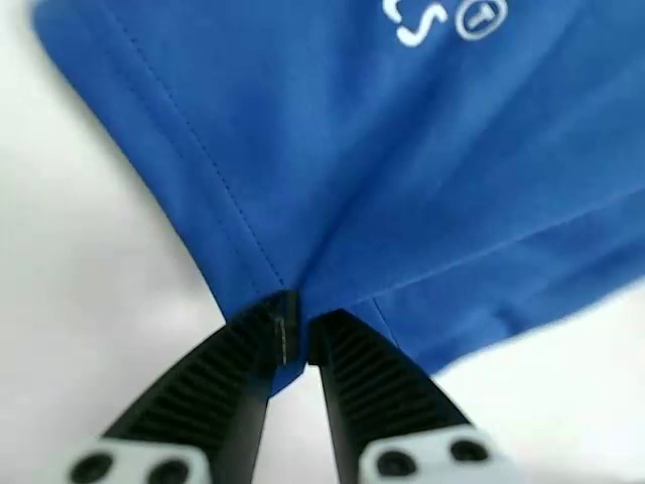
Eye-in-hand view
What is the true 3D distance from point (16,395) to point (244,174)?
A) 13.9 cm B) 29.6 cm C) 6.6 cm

A)

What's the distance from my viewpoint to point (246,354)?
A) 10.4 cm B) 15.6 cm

A)

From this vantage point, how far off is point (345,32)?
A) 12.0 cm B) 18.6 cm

A)

